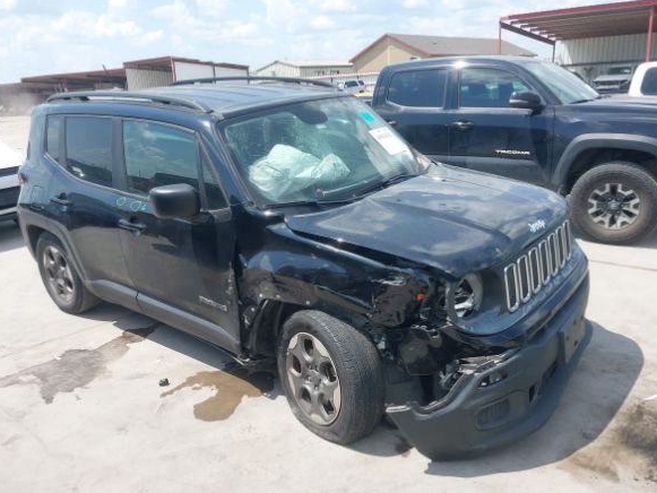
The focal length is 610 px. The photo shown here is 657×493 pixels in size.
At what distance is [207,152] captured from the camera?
11.9ft

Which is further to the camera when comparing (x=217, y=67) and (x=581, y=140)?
(x=217, y=67)

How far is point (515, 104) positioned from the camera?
653cm

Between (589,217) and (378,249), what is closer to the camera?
(378,249)

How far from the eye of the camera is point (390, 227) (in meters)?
3.10

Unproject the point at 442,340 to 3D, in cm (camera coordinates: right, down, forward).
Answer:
(53, 44, 278)

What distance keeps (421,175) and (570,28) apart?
809 inches

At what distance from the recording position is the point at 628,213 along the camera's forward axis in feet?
20.5

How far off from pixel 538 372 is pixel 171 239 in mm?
2344

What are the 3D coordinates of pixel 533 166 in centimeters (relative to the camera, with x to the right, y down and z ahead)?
(228, -89, 672)

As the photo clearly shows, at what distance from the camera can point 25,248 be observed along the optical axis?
26.4ft

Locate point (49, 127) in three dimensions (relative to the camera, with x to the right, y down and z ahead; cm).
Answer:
(-233, -99, 510)

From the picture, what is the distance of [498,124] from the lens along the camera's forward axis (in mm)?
6840

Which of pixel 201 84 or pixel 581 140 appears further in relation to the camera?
pixel 581 140

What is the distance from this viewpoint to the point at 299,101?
4066mm

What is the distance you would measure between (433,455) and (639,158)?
472 centimetres

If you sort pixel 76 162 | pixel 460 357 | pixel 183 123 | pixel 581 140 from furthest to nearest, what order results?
pixel 581 140 > pixel 76 162 > pixel 183 123 > pixel 460 357

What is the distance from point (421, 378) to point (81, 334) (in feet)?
10.8

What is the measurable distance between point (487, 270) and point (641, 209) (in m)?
4.09

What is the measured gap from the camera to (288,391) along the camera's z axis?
3.50m

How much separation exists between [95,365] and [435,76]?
5078mm

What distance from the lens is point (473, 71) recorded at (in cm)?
708

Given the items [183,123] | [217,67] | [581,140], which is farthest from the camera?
[217,67]
